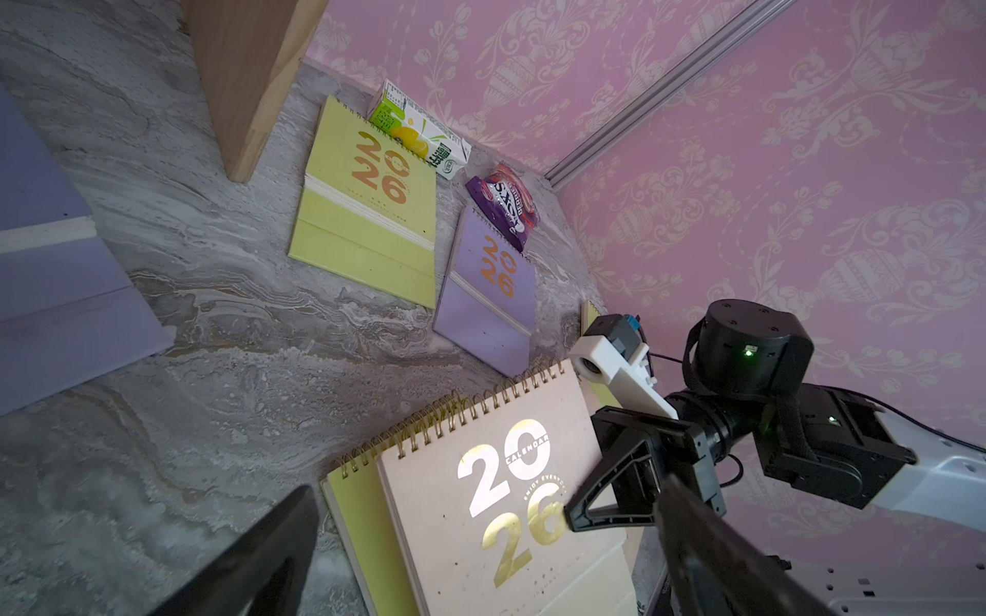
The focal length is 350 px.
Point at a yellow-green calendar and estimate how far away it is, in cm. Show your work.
Position in the image: (364, 227)
Edges: (305, 181), (435, 217)
Size in the image = √((435 − 305)² + (217 − 181)²) = 135 px
Physical size ≈ 14.6 cm
Distance = focal length × physical size / size in the image = 350 × 14.6 / 135 = 37.9 cm
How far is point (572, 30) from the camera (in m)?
0.548
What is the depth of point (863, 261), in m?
0.577
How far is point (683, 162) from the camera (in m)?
0.737
